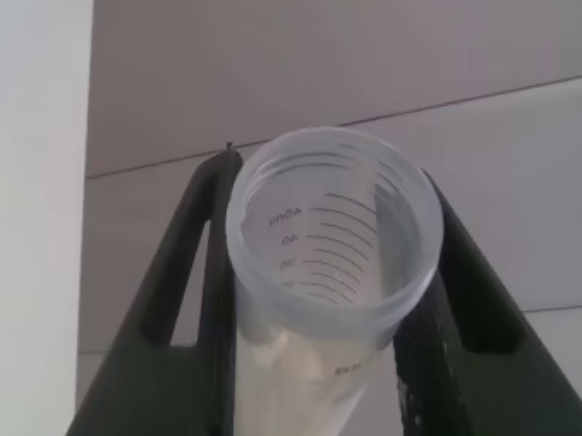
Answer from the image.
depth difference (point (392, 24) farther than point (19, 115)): 0.745 m.
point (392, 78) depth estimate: 1.083 m.
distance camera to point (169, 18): 1.180 m.
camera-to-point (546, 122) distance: 1.016 m.
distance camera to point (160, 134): 1.215 m.
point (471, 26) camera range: 1.038 m.
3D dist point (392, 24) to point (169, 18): 0.475 m.
